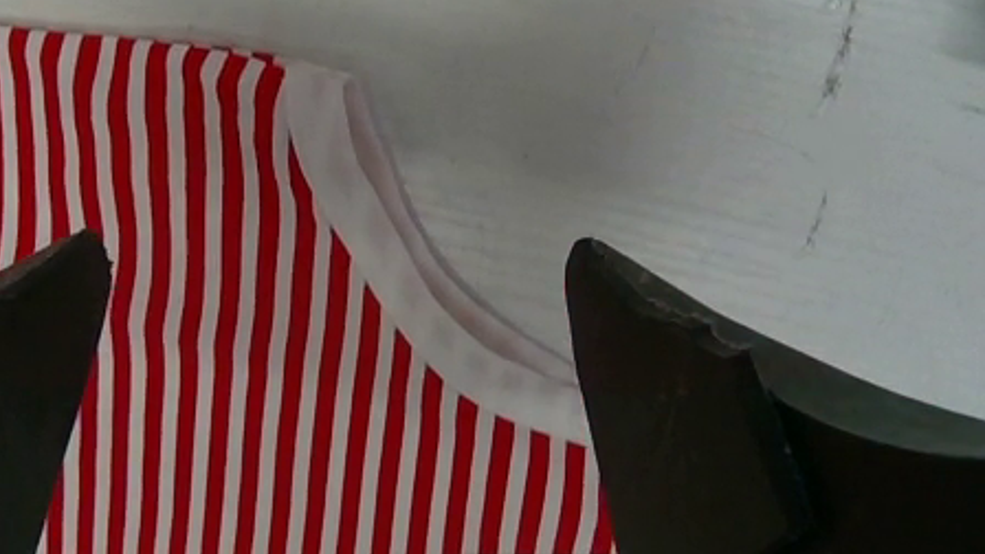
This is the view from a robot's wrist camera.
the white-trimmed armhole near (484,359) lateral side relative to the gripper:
right
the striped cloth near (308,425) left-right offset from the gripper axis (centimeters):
1.0 to the left
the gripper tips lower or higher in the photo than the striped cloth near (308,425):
higher
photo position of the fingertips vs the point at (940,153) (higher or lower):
lower
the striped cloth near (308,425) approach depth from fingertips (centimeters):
0.7
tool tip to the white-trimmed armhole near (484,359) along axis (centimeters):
1.4
